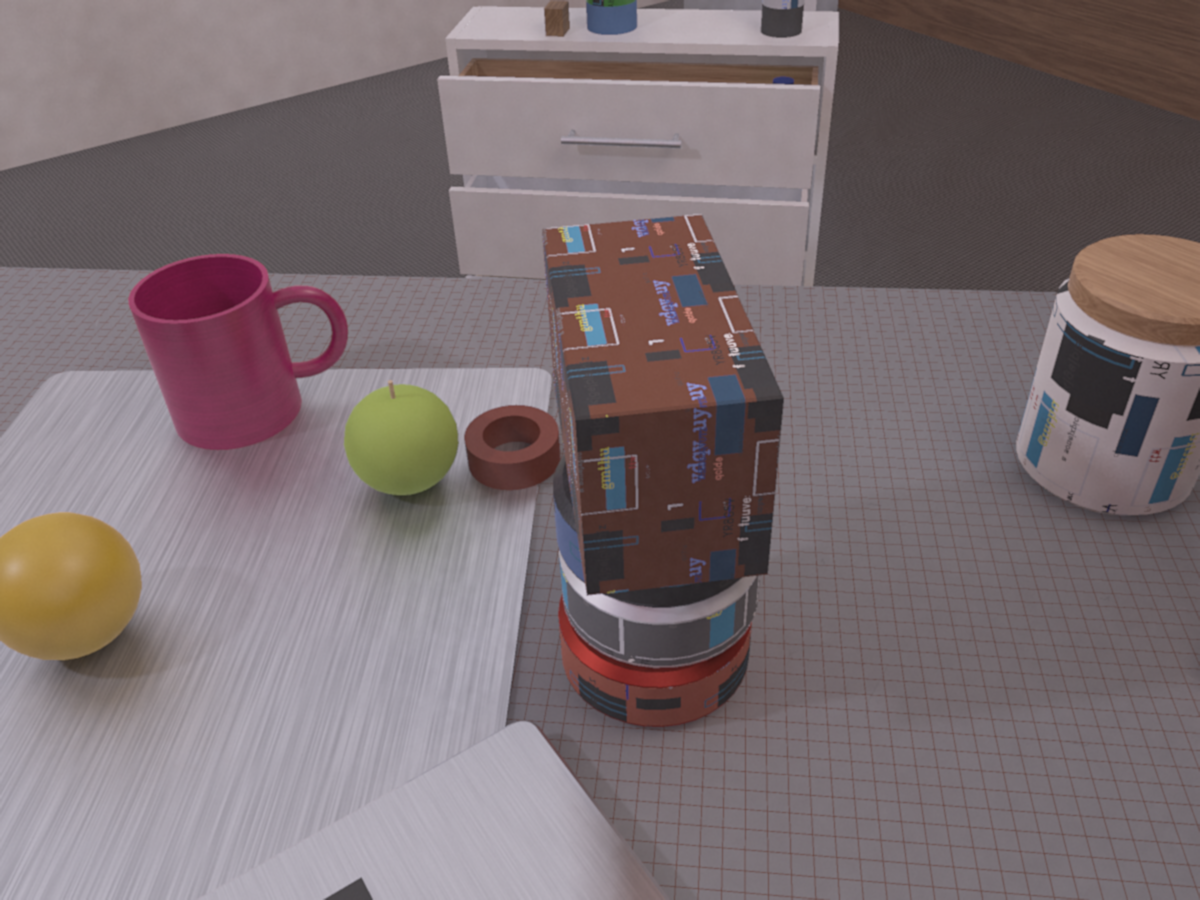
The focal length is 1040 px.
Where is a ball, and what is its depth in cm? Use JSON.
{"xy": [65, 585], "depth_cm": 44.5}
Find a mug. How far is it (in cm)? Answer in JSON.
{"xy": [228, 352], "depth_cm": 56.4}
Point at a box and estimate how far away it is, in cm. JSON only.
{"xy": [660, 405], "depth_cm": 31.6}
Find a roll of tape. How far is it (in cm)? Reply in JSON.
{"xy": [512, 464], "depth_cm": 55.2}
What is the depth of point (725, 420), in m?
0.321
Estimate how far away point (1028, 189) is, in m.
2.897
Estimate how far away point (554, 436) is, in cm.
56.8
